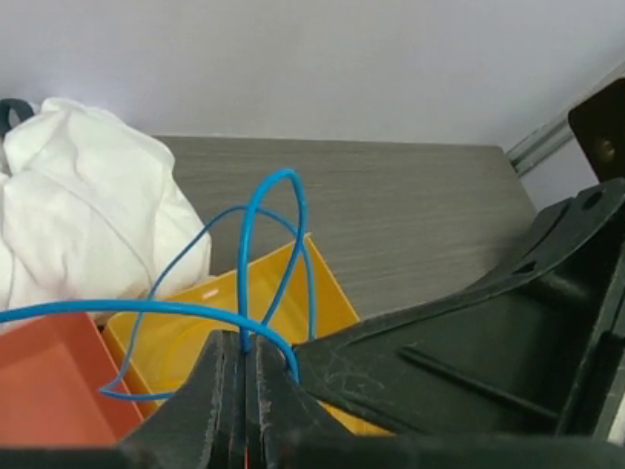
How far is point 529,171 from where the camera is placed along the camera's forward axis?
0.867 m

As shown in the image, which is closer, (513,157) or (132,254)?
(132,254)

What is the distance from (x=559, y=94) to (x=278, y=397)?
2.488 ft

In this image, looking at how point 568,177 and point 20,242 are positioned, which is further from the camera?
point 568,177

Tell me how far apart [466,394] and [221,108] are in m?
0.410

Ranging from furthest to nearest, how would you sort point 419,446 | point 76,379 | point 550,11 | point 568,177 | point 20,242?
1. point 568,177
2. point 550,11
3. point 76,379
4. point 20,242
5. point 419,446

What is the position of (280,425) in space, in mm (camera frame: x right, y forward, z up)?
(-5, 85, -27)

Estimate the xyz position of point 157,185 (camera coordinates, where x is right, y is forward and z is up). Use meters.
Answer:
(-0.114, 0.437, 0.036)

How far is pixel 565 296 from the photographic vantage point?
0.191 meters

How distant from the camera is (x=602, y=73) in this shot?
755 millimetres

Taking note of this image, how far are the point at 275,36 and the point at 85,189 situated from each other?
199 millimetres

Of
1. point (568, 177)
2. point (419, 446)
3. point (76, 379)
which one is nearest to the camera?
point (419, 446)

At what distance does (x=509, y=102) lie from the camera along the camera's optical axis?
2.416ft

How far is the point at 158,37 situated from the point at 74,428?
0.920 ft

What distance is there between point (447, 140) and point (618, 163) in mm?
538

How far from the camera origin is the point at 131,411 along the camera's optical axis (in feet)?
1.176

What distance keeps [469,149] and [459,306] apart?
0.634m

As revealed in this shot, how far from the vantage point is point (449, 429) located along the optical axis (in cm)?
18.4

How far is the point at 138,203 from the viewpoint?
0.413m

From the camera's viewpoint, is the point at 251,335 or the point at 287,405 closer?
the point at 287,405

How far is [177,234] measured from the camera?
17.35 inches

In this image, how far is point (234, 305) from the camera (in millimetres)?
482

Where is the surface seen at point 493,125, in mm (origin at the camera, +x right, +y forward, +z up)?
(221, 776, 133)
